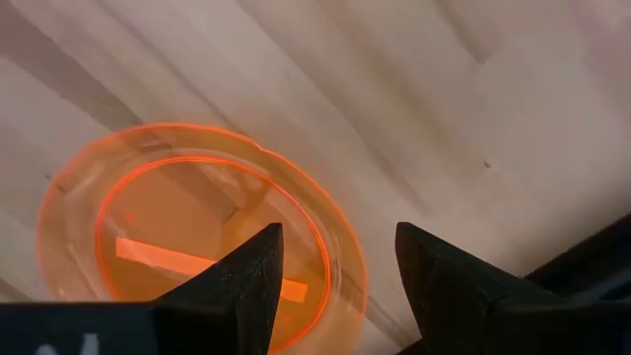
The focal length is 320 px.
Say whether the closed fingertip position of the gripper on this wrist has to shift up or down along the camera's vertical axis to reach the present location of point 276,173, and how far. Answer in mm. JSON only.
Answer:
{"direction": "up", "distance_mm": 22}

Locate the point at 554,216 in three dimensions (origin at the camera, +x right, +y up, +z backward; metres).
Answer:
(0.107, -0.016, -0.141)

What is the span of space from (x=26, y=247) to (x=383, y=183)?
0.187m

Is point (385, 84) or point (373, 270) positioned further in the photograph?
point (373, 270)

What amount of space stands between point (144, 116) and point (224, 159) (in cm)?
3.8

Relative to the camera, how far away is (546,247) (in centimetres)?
14.7

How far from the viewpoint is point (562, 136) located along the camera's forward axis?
129mm

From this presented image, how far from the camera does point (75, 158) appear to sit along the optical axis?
148 millimetres

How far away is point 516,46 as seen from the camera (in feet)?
0.389

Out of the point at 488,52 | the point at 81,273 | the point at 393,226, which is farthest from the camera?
the point at 81,273

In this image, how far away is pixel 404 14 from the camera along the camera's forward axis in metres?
0.117

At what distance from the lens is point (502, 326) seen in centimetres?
5.6

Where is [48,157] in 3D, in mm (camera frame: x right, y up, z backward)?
(-123, 11, -149)

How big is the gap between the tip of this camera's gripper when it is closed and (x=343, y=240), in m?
0.044

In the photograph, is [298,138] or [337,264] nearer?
[298,138]

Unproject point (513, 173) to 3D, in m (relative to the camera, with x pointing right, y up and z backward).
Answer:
(0.085, 0.003, -0.136)

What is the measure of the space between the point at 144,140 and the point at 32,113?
2.02 inches

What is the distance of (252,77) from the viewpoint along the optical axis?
0.424 feet

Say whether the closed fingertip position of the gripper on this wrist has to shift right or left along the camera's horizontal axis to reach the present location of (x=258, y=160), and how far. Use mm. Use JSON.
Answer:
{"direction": "left", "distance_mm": 34}

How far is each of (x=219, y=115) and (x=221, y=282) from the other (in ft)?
0.289

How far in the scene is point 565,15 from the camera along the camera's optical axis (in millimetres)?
114

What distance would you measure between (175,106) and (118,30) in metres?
0.035

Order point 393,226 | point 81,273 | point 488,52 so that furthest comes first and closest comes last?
1. point 81,273
2. point 393,226
3. point 488,52

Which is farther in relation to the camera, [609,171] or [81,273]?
[81,273]

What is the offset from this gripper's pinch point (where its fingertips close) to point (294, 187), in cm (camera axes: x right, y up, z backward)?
(-1.9, 1.5, -3.6)

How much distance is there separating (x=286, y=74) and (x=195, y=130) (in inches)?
1.83

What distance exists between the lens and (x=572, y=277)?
0.468 ft
